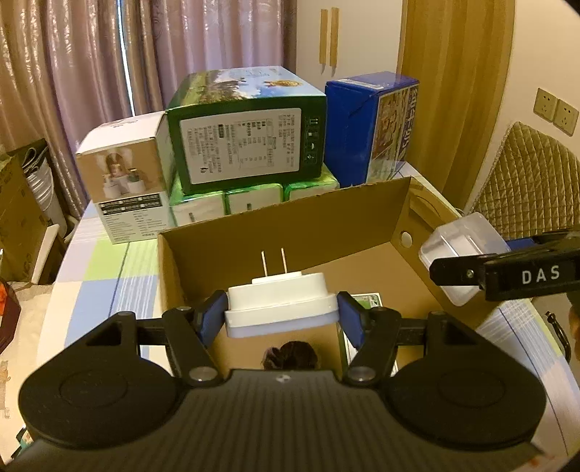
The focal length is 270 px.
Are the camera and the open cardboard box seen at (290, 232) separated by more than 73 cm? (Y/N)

N

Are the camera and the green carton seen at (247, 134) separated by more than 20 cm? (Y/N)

Y

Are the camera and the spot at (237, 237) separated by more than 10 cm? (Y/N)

Y

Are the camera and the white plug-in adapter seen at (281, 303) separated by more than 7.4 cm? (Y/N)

Y

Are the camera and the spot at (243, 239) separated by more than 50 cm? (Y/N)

N

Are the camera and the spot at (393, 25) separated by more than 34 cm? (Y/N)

Y

